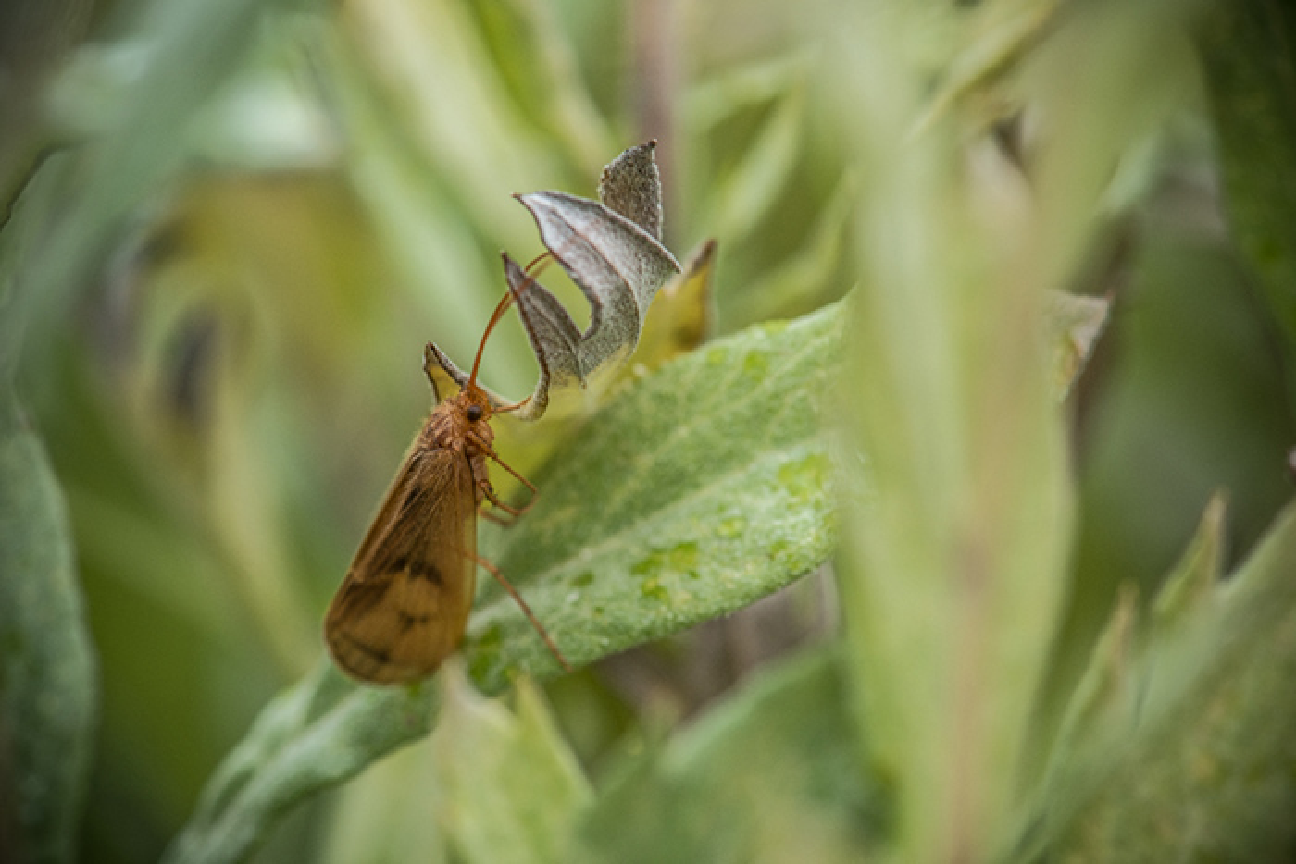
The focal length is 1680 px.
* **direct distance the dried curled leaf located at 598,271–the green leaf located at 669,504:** 2.1 cm
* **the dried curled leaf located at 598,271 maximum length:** 1.6 cm
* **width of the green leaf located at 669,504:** 1.4 cm
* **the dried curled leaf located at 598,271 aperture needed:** 0.8 cm
